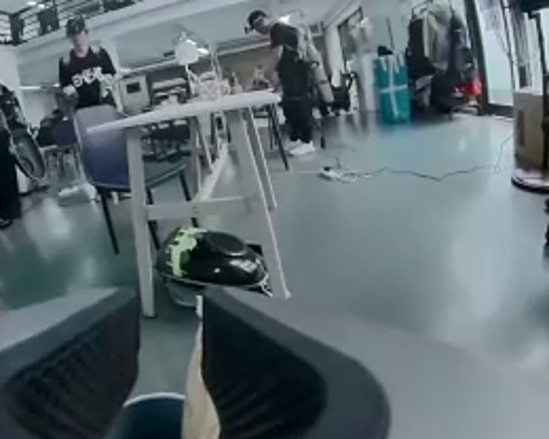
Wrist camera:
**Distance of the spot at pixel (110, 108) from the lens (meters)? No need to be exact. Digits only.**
1.6

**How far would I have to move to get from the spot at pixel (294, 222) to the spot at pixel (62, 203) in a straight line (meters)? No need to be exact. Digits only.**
2.2

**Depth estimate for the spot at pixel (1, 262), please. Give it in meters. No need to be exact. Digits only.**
1.5

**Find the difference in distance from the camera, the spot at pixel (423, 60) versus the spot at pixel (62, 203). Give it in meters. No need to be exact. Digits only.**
1.2

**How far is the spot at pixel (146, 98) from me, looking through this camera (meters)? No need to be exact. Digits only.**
3.7

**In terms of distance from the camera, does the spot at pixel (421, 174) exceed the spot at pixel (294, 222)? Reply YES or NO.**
YES

